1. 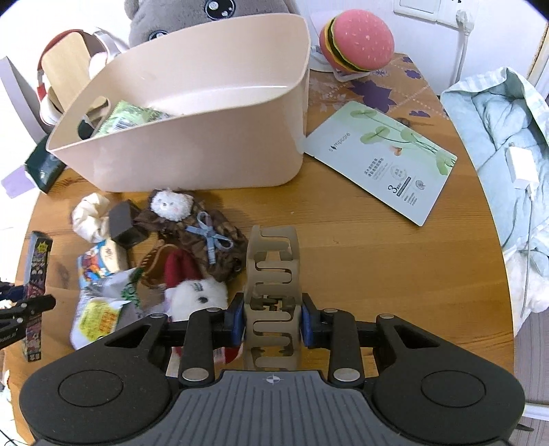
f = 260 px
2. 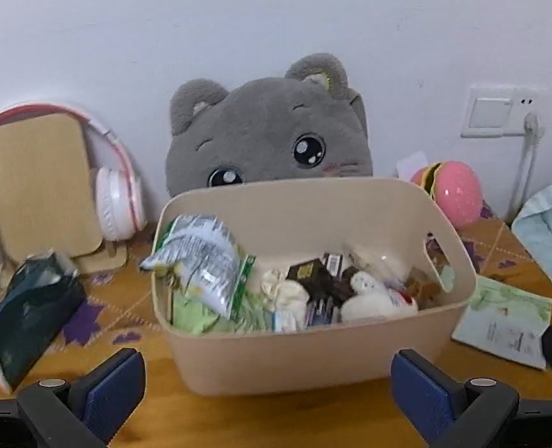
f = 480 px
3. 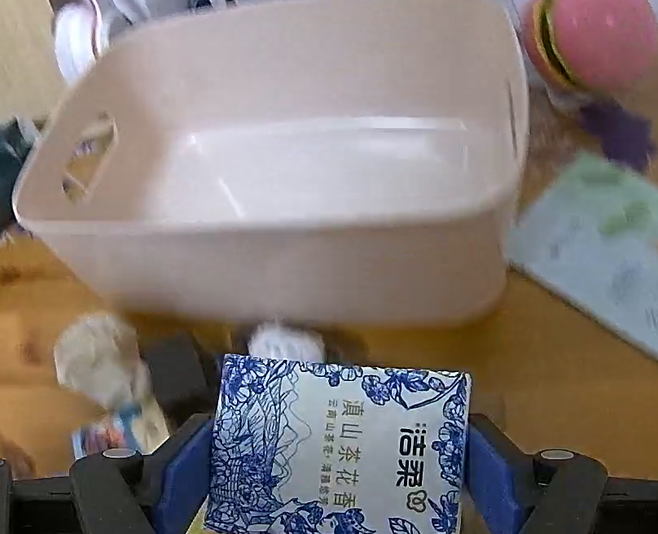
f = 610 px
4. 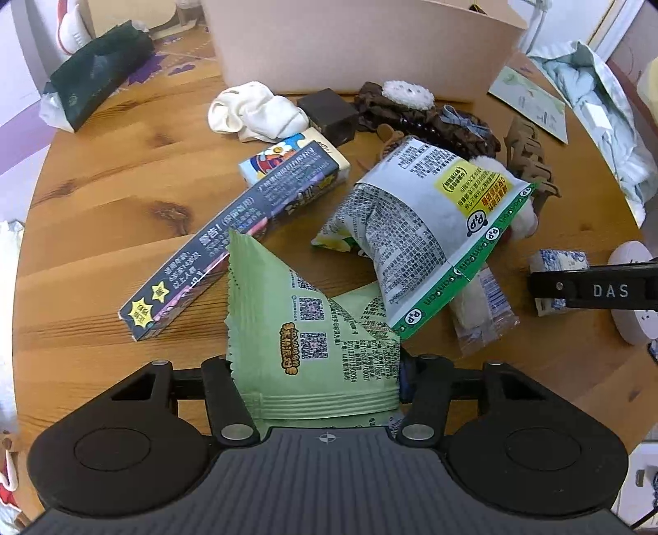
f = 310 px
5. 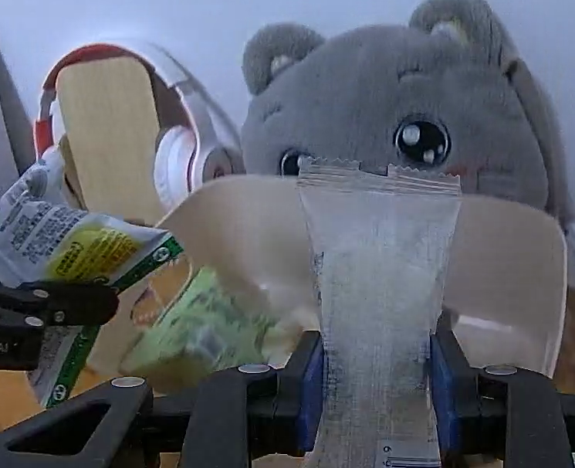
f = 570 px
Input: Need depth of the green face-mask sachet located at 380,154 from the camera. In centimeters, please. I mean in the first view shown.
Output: Somewhere near 25.6 cm.
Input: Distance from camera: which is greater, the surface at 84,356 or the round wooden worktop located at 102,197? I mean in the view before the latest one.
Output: The round wooden worktop located at 102,197 is the farther one.
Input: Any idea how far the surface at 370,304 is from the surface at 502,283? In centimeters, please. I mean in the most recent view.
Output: Straight line: 31.6 cm.
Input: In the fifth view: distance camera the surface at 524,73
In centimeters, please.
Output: Close to 39.3 cm.
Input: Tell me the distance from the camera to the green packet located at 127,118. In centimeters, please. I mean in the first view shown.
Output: Close to 24.7 cm.
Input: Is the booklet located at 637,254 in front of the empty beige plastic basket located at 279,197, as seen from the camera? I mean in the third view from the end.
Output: yep
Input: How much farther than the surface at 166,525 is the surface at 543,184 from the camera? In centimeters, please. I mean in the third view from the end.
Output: Just about 30.9 cm.
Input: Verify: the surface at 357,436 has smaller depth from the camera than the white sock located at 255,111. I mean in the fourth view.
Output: yep
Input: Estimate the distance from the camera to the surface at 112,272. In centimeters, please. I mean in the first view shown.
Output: Roughly 22.0 cm from the viewpoint.
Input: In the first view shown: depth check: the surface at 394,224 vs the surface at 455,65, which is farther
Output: The surface at 455,65 is the farther one.
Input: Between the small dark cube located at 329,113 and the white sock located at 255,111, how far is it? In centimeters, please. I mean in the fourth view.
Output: Somewhere around 5.3 cm.
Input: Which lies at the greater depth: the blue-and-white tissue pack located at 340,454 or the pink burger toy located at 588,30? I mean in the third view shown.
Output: That would be the pink burger toy.
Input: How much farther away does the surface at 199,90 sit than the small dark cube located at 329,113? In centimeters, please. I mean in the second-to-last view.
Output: 4.3 cm behind.
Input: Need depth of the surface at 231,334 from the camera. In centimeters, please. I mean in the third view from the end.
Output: Looks like 36.3 cm.
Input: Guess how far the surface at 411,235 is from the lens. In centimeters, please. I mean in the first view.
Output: Around 22.1 cm.
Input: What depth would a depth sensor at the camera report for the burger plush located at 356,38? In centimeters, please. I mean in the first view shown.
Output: Looks like 22.6 cm.
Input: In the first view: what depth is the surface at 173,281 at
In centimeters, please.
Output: It's roughly 20.4 cm from the lens.
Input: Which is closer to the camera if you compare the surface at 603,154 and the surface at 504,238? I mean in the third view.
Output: The surface at 504,238.
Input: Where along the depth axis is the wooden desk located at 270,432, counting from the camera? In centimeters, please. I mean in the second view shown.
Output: It's 42.1 cm away.
